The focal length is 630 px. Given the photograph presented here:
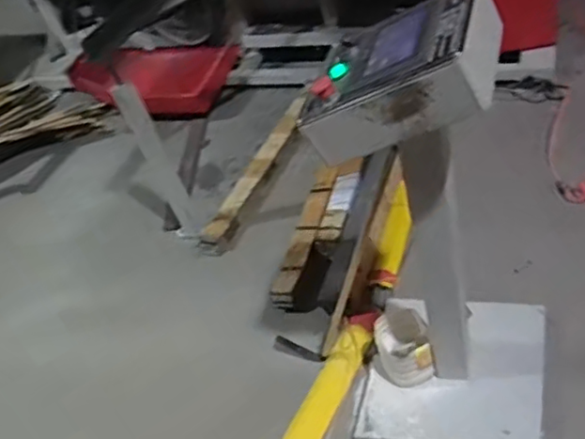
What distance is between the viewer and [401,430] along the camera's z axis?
1.458 metres

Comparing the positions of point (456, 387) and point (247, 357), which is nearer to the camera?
point (456, 387)

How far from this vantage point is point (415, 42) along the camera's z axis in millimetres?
971

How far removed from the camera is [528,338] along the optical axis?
154.9 centimetres

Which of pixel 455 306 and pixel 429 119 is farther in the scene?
pixel 455 306

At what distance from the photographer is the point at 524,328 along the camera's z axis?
1560 mm

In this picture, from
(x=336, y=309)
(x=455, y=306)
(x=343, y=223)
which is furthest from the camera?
(x=343, y=223)

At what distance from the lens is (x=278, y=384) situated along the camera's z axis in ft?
5.706

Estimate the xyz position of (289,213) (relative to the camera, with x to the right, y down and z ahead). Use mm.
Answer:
(-1, -14, 2232)

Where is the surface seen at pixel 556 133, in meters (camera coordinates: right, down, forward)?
(0.837, -0.272, 1.933)

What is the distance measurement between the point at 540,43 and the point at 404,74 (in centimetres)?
169.2

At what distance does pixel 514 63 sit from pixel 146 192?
152.3 cm

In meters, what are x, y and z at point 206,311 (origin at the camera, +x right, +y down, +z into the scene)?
(-0.229, 0.257, 1.774)

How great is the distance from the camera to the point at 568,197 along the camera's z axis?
1.985 m

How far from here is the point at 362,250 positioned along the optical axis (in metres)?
1.899

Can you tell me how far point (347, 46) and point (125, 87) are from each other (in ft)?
3.410

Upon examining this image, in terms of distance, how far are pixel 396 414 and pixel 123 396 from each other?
72.4 centimetres

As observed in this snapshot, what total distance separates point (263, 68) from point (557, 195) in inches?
56.75

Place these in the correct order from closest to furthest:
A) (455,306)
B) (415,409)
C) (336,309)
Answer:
1. (455,306)
2. (415,409)
3. (336,309)

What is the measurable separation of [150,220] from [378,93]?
170.9 cm

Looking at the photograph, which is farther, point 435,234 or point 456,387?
point 456,387

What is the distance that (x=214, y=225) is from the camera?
7.068 ft

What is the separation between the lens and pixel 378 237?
196.3 centimetres
